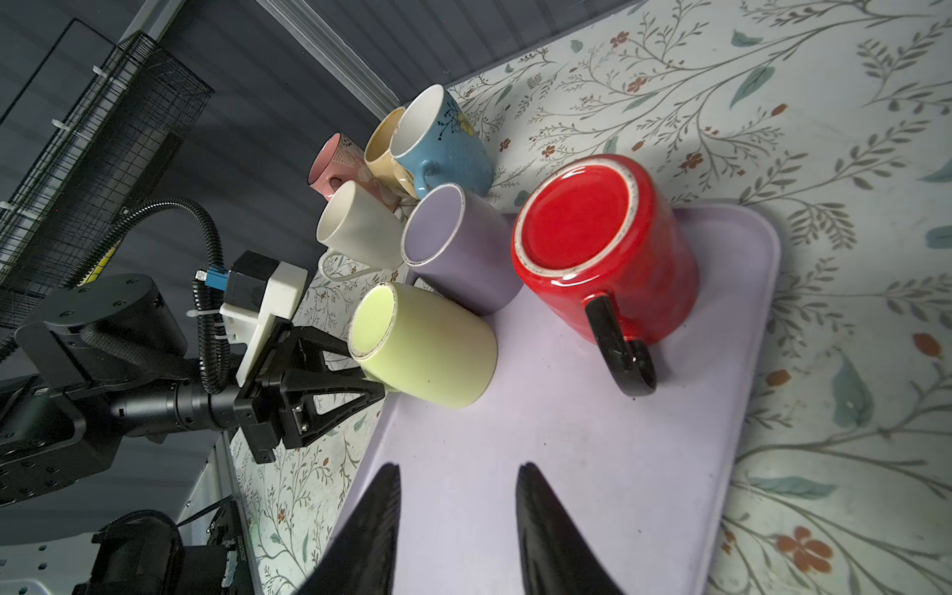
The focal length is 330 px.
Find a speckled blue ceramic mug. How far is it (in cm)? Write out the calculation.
Position in the image: (438, 147)
Opposite edges: (409, 171), (474, 130)
Size in pixels = √((474 - 409)² + (171 - 130)²) = 77 px
Actual size ≈ 7.9 cm
Distance from the camera = focal length × actual size / size in pixels = 330 × 7.9 / 77 = 33.9 cm
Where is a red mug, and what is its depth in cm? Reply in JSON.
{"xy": [603, 257], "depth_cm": 15.7}
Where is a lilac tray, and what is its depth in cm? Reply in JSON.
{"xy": [636, 461], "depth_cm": 19.0}
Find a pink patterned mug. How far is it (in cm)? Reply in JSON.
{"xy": [338, 166], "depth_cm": 46.4}
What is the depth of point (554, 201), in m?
0.20
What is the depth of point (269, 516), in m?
0.43
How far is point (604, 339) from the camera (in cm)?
16.6
